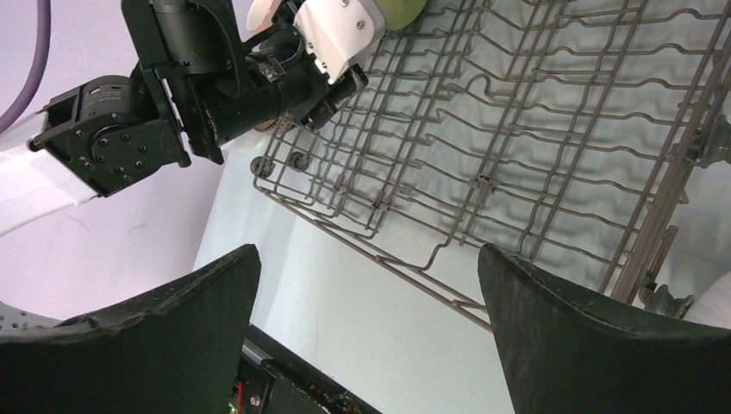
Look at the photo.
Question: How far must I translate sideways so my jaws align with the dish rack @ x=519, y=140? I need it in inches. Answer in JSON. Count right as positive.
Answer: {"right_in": 5.8}

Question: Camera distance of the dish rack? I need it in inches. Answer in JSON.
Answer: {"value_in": 14.3}

